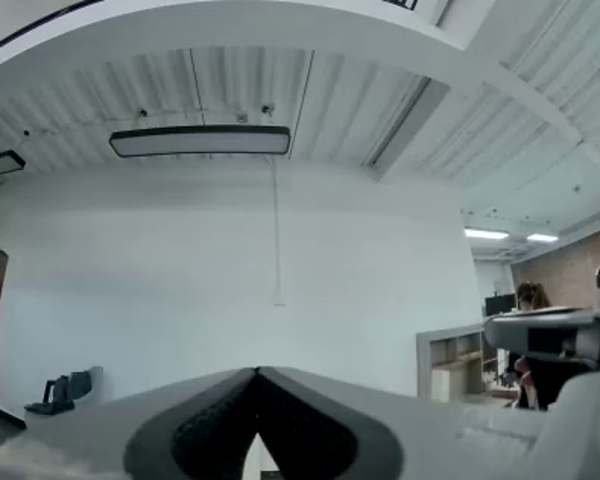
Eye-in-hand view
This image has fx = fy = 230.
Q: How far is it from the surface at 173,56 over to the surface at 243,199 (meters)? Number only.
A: 1.09
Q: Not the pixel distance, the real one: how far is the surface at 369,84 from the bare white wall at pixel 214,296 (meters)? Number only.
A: 1.73
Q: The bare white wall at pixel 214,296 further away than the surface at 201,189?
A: No.
